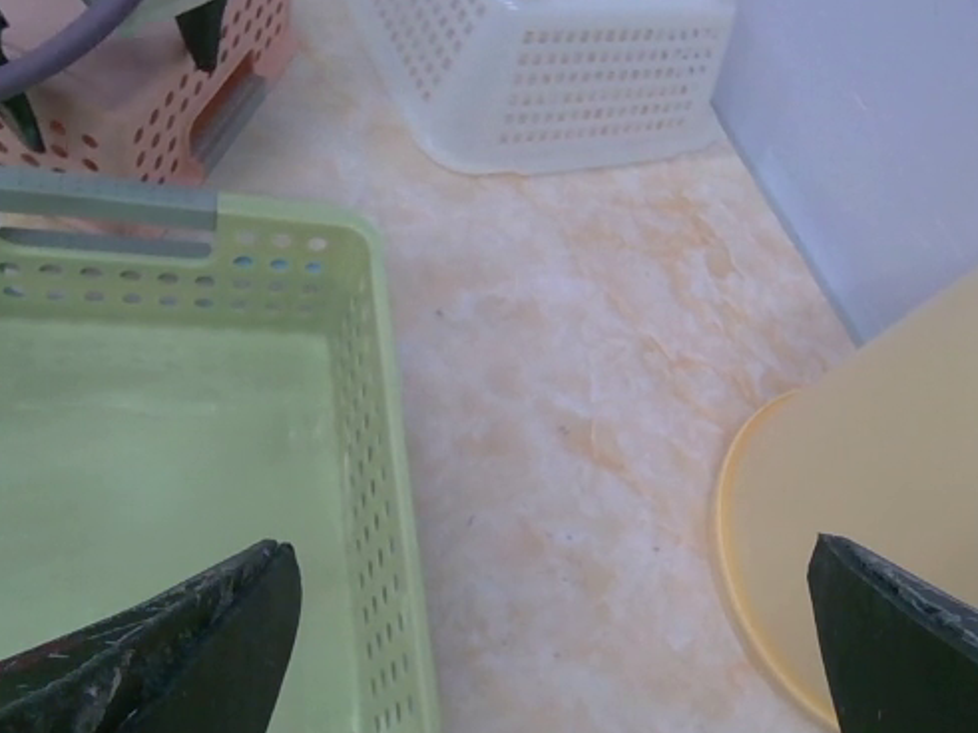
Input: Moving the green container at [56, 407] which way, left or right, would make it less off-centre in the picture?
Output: right
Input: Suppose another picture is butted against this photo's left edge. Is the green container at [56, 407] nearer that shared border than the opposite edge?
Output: yes
